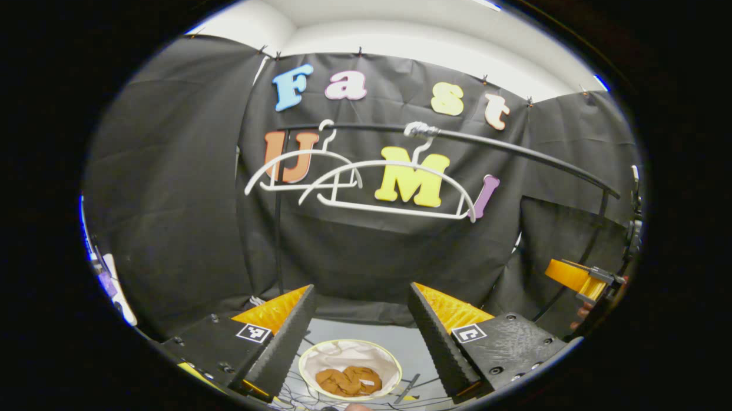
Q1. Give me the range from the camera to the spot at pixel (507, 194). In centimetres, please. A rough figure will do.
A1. 77 cm.

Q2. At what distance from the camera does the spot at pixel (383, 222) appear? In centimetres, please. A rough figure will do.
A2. 87 cm.

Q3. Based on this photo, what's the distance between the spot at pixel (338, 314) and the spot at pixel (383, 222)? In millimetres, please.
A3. 737 mm.

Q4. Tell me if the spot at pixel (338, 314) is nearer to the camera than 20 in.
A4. No.

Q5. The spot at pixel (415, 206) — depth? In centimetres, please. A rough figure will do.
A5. 85 cm.

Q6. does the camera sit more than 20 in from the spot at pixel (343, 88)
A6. Yes.

